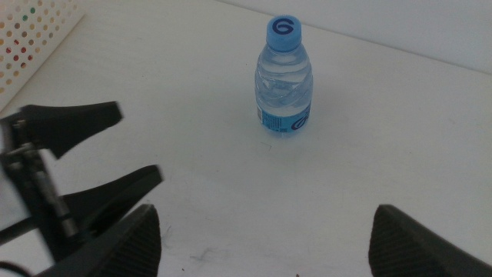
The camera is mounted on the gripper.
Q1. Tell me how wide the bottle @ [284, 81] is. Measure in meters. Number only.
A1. 0.060

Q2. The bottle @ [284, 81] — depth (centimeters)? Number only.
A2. 35.6

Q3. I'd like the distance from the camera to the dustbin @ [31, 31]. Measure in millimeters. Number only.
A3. 497

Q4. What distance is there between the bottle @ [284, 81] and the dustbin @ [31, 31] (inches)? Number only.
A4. 15.1

